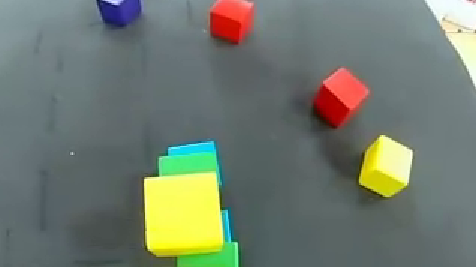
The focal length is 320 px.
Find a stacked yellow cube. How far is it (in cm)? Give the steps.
Pixel: (183, 215)
Edge pixels: (178, 174), (186, 254)
Size in the image = √((186 - 178)² + (254 - 174)²) = 80 px
Real size ≈ 3.4 cm
Distance from the camera = focal length × real size / size in the image = 320 × 3.4 / 80 = 13.6 cm
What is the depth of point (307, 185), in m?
0.224
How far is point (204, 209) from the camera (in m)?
0.129
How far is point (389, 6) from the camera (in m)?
0.308
